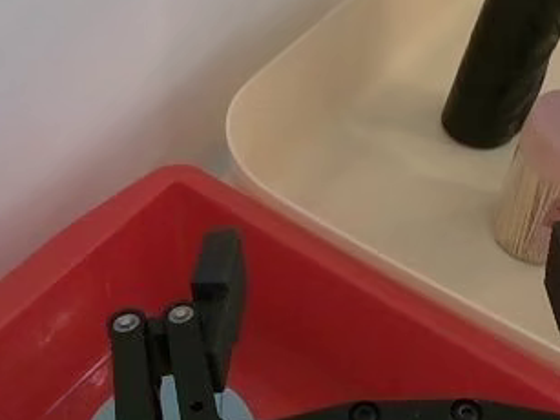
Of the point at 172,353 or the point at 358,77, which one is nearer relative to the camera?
the point at 172,353

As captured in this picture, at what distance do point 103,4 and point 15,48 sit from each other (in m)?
0.039

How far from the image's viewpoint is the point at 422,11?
484mm

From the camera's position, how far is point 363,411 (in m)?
0.110

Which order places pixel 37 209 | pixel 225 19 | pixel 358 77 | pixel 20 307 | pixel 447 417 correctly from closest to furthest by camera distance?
pixel 447 417 < pixel 20 307 < pixel 37 209 < pixel 225 19 < pixel 358 77

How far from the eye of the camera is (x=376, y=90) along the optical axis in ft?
1.485

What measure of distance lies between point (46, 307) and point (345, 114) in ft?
0.747

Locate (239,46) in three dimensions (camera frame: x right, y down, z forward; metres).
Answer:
(-0.020, -0.082, 0.361)

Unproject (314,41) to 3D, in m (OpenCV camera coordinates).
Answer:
(0.018, -0.087, 0.366)

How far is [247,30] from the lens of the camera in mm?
360

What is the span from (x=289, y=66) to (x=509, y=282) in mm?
160

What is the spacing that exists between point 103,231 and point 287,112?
5.27 inches

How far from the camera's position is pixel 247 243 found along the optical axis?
0.964ft

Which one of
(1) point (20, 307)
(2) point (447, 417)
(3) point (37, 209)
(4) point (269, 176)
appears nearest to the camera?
(2) point (447, 417)

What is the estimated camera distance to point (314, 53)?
0.372 metres

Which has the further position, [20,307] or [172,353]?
[20,307]

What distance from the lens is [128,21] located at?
11.24 inches

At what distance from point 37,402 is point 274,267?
0.327 feet

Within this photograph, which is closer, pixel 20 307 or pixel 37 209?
pixel 20 307

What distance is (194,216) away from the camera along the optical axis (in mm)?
301

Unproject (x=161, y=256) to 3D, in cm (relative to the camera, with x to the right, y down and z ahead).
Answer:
(-4.8, 1.9, 30.8)

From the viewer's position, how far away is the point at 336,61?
1.309 ft

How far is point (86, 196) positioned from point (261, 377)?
106 millimetres
